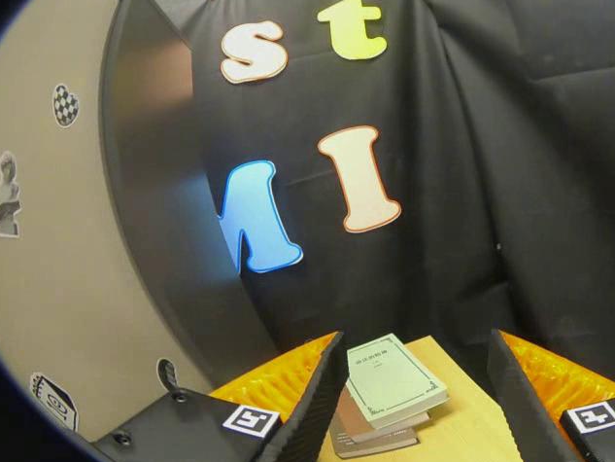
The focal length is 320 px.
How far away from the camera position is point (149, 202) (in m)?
0.352

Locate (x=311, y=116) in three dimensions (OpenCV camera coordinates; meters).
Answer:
(-0.005, -0.323, 0.738)

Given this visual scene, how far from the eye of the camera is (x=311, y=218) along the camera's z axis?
2.468 ft

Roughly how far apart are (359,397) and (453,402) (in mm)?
225

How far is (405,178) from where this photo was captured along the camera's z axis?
76.3cm

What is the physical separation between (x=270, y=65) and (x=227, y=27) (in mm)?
217

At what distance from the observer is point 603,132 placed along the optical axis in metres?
0.372

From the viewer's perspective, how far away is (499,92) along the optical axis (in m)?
0.571

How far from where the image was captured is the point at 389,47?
0.730 m

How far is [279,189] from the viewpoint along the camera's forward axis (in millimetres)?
739

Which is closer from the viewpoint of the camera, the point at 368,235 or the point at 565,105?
the point at 565,105

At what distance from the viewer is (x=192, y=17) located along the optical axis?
68.5 centimetres

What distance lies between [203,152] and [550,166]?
32.25 inches

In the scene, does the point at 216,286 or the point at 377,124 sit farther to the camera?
the point at 377,124

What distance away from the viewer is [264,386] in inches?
4.24

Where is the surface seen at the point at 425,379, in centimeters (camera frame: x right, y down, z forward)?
(20.4, 34.0, 51.7)

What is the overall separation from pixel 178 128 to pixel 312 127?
371 millimetres

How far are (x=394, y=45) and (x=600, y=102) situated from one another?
601mm

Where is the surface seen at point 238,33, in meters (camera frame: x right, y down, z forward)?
(-0.255, -0.606, 0.707)

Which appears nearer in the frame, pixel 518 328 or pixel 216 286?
pixel 216 286

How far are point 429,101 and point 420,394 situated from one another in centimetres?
78.7
